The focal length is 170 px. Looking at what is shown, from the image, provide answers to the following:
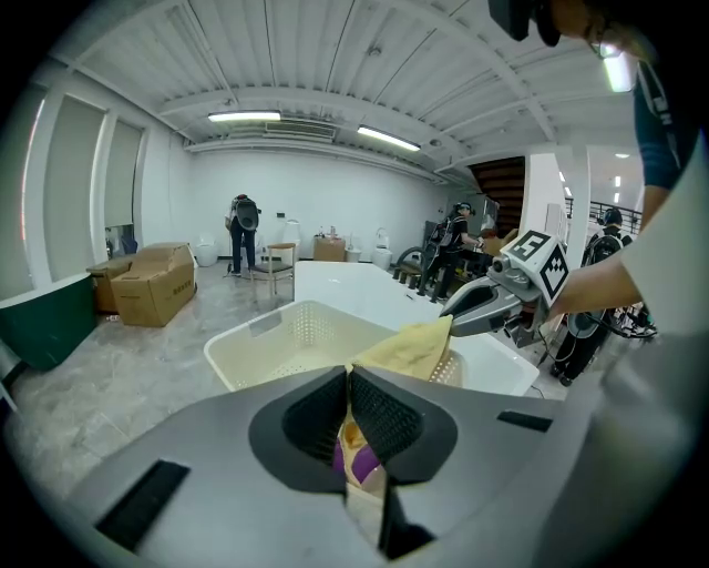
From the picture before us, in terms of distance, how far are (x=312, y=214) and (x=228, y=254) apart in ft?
7.77

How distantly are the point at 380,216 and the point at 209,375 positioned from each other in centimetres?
466.9

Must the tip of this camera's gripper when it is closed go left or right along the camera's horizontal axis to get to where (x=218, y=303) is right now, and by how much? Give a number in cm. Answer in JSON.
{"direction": "left", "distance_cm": 162.8}

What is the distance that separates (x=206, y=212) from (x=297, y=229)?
7.851ft

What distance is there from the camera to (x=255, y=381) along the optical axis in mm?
300

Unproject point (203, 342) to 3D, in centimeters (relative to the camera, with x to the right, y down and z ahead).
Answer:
(-125.6, 49.5, 108.5)

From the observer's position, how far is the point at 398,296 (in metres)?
1.14

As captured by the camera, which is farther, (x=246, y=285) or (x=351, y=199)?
(x=351, y=199)

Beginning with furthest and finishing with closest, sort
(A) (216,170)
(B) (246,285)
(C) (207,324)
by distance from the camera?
(A) (216,170), (B) (246,285), (C) (207,324)

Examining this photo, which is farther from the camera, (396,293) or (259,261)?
(259,261)

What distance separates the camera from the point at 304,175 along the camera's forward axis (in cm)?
353.4

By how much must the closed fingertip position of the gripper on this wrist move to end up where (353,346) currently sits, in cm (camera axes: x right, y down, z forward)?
(-0.6, 9.1, 25.8)

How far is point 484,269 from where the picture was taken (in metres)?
2.35

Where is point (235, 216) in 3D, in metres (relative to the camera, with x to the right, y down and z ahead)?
(-1.875, -1.065, 2.251)

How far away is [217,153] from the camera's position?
270.7 cm

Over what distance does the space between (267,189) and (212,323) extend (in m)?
3.39

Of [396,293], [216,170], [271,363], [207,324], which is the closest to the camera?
[271,363]

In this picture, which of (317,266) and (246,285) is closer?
(317,266)

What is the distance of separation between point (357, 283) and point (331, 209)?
3.06 metres

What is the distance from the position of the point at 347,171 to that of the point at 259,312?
3.87 m

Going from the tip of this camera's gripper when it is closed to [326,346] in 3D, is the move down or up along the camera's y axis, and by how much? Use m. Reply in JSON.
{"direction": "down", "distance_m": 0.107}

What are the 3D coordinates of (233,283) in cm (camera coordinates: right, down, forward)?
(-190.9, 0.0, 234.3)

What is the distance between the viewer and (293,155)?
10.790ft

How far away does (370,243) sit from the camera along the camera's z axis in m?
4.59

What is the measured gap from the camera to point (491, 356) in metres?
0.52

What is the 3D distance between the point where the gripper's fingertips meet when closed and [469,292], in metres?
0.21

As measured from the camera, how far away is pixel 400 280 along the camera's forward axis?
121.2 cm
